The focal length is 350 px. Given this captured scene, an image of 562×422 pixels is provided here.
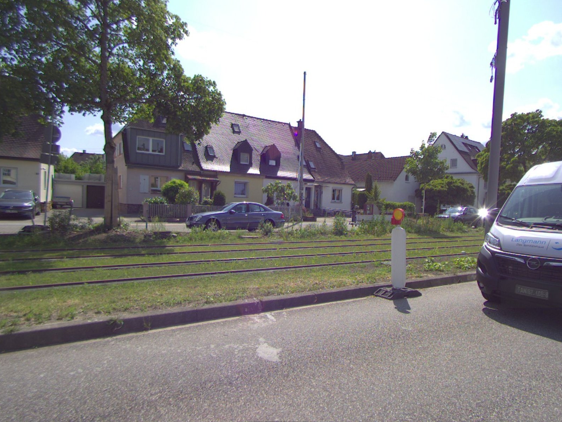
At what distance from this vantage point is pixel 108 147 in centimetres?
1303

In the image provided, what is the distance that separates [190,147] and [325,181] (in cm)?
1433

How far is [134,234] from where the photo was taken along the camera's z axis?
484 inches

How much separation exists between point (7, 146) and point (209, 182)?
13702mm

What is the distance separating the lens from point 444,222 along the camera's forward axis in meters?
23.4

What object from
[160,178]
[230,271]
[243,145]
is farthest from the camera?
[243,145]

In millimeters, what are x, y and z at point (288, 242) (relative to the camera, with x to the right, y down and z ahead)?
(273, 1138, 12978)

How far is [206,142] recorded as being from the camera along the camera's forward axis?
30.6 meters

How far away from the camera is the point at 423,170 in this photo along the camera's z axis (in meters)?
23.2

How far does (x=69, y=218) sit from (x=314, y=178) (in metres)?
25.1

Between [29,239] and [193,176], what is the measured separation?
56.7ft

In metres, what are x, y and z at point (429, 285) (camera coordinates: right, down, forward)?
(3.01, 1.44, 7.01)

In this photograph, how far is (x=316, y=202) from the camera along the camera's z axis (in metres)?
36.0

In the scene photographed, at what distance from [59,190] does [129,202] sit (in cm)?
970

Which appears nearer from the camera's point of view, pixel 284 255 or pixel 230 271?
pixel 230 271

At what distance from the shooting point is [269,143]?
3330cm

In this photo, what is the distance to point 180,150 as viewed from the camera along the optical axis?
2891 cm

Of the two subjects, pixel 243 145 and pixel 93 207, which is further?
pixel 243 145

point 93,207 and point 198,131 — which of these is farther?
point 93,207

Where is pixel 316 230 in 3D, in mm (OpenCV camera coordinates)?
(1695, 916, 16918)

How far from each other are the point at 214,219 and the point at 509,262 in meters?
11.7

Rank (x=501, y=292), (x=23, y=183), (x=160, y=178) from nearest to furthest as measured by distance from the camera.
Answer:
(x=501, y=292) < (x=23, y=183) < (x=160, y=178)

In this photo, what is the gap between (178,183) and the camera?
2351 cm
